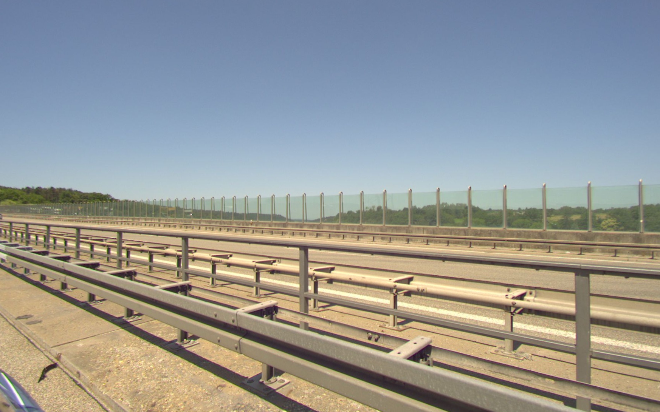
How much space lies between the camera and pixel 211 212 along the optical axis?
40790 millimetres

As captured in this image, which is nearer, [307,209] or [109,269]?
[109,269]

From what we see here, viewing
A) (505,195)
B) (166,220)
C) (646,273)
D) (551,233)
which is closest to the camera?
(646,273)

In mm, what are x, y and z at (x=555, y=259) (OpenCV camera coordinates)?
(10168, 2364, 17537)

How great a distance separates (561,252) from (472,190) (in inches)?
220

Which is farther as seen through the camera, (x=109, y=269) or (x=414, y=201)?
(x=414, y=201)

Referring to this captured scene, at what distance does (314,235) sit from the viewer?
29.6m

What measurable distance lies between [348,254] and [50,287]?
12.3 meters

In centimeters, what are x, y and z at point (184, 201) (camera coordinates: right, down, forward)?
(-1757, -53, 4482)

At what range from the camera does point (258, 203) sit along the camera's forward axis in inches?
1412

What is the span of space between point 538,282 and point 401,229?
16.4 metres

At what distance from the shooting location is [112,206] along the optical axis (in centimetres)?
5858

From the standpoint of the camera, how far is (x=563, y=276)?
11217mm

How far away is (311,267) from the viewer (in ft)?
39.1

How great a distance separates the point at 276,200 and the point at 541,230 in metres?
21.6

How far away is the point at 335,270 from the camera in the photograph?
11.5 m

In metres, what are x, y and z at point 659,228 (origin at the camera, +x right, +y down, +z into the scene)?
(15.04, 0.98, 17.96)

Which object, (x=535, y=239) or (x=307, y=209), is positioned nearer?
(x=535, y=239)

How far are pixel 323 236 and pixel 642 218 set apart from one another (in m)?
19.6

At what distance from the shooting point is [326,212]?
31.0 m

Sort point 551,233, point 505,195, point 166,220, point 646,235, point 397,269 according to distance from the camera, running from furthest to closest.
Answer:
point 166,220
point 505,195
point 551,233
point 646,235
point 397,269

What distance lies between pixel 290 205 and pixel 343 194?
5970 millimetres

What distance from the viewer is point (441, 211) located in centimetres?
2447
